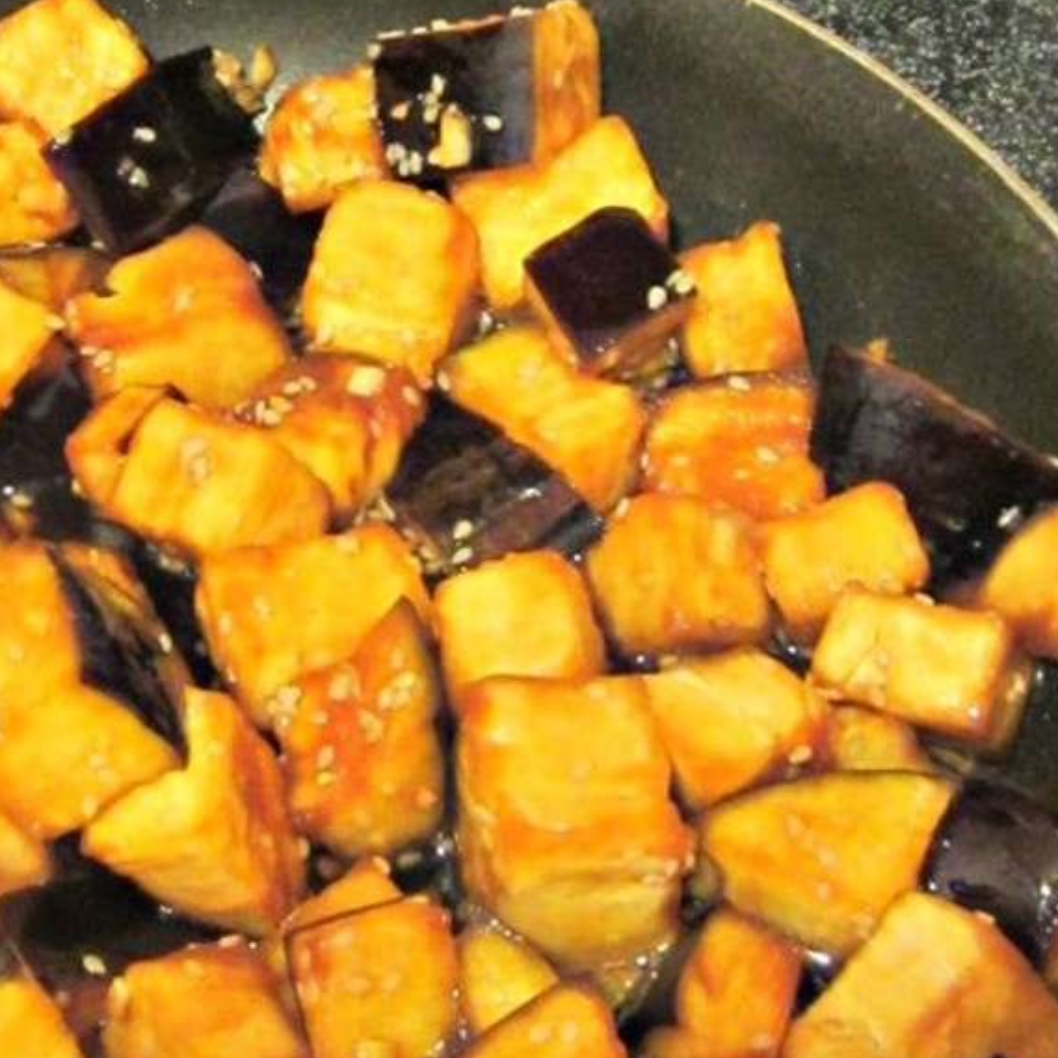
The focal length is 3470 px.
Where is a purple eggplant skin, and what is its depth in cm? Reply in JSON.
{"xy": [930, 458], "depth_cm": 42.9}
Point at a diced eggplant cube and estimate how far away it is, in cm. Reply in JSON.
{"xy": [569, 817], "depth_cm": 39.6}
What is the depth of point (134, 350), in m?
0.457
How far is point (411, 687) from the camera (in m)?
0.407
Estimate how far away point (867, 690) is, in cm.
41.9
